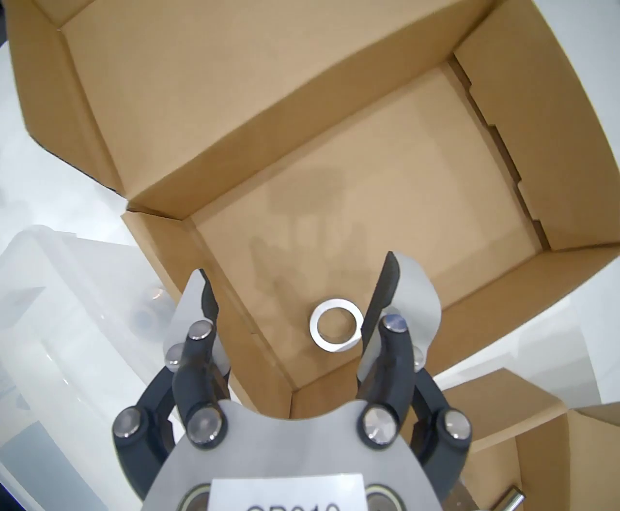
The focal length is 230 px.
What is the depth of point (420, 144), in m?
0.21
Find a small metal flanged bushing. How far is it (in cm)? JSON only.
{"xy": [326, 306], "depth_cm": 20.9}
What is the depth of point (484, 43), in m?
0.16
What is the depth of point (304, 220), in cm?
22.0
